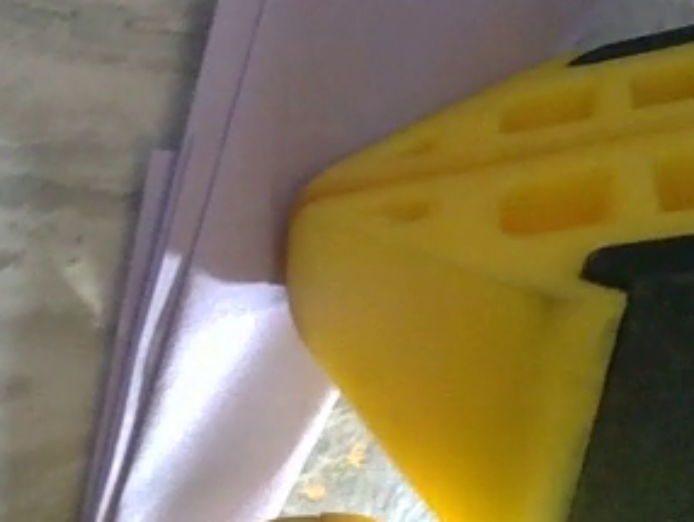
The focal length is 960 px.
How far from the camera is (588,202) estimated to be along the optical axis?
86mm

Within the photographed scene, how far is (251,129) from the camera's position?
0.095 meters

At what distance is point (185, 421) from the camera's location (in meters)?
0.101

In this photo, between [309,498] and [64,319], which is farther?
[309,498]

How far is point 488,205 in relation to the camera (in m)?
0.085

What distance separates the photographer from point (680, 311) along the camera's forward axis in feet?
0.223

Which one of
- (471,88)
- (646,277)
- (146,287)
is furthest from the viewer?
(471,88)

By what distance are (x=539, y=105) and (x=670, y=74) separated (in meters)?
0.014

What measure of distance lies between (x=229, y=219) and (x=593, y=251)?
3.8 centimetres

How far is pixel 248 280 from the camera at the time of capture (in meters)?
0.100

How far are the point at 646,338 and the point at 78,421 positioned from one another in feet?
0.174

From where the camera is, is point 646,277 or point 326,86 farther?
point 326,86

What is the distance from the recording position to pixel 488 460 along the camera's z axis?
8.2cm

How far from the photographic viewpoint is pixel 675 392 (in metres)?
0.072

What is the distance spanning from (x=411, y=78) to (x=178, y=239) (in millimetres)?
33

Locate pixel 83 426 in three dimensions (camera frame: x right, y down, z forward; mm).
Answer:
(-26, 16, 92)

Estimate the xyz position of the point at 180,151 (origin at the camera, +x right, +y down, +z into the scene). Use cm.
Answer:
(-1.6, -1.0, 9.0)

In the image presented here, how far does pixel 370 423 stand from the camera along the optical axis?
9.6cm

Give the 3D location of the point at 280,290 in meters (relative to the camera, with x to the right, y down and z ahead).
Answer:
(-0.007, 0.003, 0.104)

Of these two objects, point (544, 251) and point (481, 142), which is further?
point (481, 142)

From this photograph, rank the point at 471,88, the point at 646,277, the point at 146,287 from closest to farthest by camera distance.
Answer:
1. the point at 646,277
2. the point at 146,287
3. the point at 471,88

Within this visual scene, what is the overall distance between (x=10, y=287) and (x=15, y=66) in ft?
0.063

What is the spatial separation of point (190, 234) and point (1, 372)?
22 millimetres
